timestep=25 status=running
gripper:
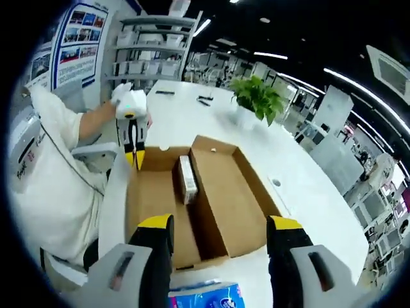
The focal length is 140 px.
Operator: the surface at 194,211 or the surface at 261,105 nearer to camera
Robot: surface at 194,211
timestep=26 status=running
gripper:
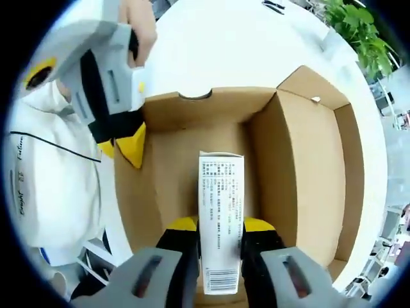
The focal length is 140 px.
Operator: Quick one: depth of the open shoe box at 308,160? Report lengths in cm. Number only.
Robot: 10.9
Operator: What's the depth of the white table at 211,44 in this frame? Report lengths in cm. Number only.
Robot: 21.9
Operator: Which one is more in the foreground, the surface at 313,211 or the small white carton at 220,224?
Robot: small white carton at 220,224
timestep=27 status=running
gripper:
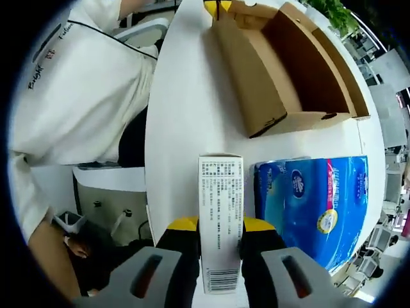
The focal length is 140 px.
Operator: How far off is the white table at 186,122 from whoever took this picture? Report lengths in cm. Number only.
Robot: 17.9
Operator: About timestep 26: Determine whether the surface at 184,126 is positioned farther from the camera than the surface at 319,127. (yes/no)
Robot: Yes.
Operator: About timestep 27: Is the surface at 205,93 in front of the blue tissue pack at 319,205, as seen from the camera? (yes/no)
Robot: No.
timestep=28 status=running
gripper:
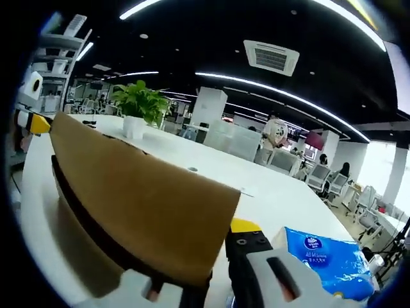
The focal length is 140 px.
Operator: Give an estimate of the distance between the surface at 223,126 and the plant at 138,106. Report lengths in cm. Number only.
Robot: 75.5
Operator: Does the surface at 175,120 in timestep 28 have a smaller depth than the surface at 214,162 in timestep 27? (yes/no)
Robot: No.
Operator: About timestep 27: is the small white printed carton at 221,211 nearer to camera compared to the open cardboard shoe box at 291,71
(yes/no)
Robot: Yes.
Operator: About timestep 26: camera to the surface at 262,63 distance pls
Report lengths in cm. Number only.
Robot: 22.1
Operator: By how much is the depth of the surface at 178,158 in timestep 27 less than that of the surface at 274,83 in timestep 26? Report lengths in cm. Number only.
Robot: 4.3
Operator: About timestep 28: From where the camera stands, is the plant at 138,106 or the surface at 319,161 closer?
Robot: plant at 138,106
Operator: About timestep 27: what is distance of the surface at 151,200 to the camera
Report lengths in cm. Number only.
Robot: 16.2
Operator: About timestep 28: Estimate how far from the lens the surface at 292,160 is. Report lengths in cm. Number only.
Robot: 201.5
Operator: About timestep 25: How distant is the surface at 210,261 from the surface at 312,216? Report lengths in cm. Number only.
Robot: 47.5
